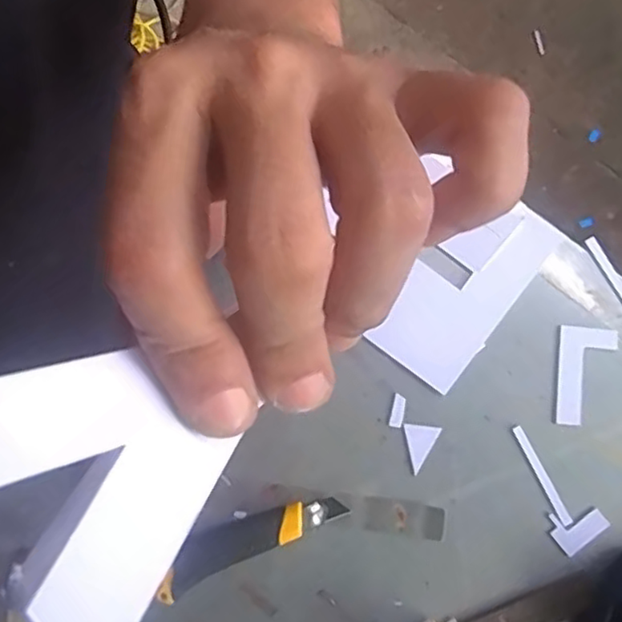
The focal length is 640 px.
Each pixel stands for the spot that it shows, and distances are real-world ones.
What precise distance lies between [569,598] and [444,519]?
116mm

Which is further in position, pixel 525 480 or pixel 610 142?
pixel 610 142

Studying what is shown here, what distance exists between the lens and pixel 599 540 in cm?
52.1

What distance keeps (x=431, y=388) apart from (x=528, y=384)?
0.08 m

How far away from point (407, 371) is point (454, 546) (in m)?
0.15

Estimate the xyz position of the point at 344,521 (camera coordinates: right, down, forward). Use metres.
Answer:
(0.027, 0.173, 0.524)

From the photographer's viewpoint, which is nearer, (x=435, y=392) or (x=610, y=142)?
(x=435, y=392)

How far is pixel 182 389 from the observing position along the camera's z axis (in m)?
0.14

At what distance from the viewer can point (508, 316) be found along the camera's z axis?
54.6cm

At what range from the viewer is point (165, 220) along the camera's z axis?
0.12 m

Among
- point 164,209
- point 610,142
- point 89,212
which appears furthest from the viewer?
point 610,142

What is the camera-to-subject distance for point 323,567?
0.53 meters

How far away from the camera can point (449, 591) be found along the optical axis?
519 mm

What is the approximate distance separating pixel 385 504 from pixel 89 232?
1.113ft

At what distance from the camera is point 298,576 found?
52.5cm

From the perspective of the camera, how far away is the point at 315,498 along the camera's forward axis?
527 mm

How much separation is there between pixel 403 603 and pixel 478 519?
9.1cm

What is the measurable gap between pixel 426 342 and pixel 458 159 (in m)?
0.42

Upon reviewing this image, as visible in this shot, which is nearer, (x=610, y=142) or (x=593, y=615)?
(x=593, y=615)

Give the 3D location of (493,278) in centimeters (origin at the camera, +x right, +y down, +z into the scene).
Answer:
(15.6, -2.8, 54.6)

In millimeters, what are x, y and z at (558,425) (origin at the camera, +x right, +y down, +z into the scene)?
(208, 96, 536)

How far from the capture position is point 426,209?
12.3 cm

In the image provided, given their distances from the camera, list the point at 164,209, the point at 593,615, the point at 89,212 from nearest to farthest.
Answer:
the point at 164,209
the point at 89,212
the point at 593,615
